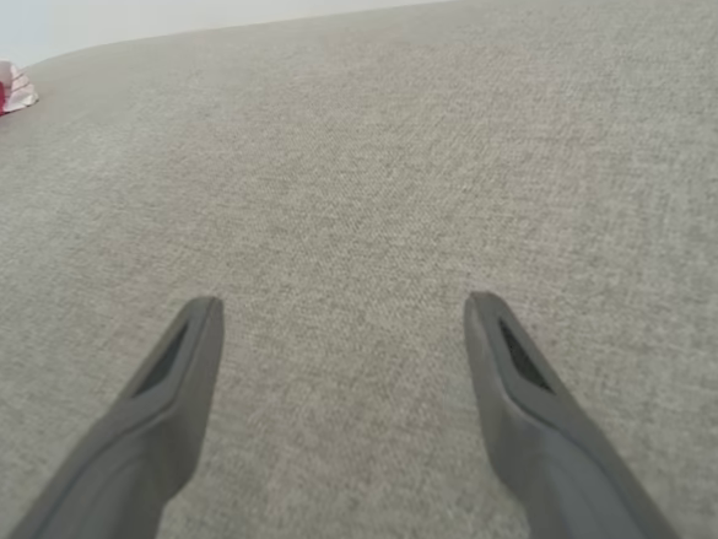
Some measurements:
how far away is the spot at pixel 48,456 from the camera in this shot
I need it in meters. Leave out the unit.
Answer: 0.119
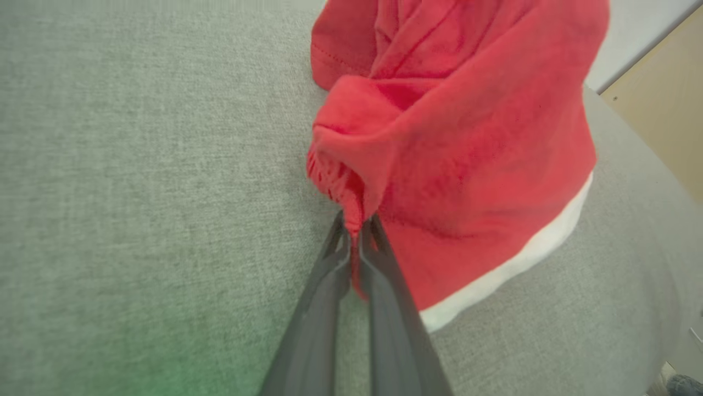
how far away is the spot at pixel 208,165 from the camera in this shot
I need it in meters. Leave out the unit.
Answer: 0.108
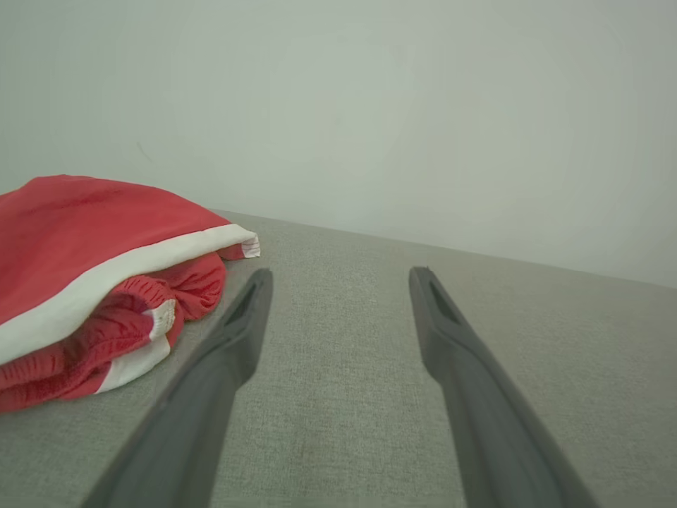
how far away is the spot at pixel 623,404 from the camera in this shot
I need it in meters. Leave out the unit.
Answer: 0.274
